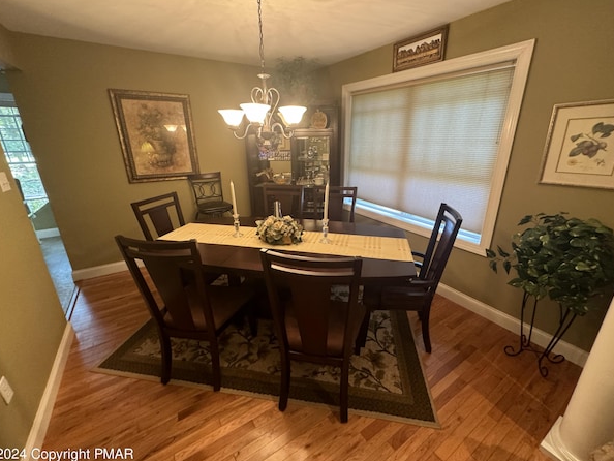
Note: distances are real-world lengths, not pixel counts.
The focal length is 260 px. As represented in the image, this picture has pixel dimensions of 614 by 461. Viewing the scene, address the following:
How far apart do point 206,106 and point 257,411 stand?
335 centimetres

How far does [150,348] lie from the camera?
2.06 meters

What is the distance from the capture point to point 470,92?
7.22 feet

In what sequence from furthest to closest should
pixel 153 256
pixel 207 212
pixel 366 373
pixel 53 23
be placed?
pixel 207 212 → pixel 53 23 → pixel 366 373 → pixel 153 256

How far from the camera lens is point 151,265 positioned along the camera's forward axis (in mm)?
1393

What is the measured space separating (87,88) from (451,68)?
355 centimetres

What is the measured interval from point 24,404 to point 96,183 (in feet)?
7.42

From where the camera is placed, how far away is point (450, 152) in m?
2.44

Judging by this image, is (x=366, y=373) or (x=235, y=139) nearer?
(x=366, y=373)

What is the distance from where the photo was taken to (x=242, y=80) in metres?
3.44

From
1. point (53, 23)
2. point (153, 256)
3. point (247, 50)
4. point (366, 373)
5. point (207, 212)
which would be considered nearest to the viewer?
point (153, 256)

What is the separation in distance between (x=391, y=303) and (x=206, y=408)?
4.42 feet

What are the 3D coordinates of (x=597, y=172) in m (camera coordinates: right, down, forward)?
(1.81, -0.36, 1.54)

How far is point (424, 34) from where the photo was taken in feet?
7.58

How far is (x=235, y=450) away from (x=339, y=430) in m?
0.57

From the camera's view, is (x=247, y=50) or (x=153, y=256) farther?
(x=247, y=50)

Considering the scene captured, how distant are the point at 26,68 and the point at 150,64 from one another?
3.38 feet

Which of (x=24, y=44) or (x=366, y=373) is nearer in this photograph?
(x=366, y=373)

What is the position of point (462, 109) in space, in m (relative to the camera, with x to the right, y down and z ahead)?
(1.42, -1.11, 2.29)

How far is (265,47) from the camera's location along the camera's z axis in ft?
9.13

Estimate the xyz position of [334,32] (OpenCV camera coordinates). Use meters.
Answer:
(0.26, -1.87, 2.40)

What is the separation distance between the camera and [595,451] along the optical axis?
100cm

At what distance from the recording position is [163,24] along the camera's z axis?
225 centimetres
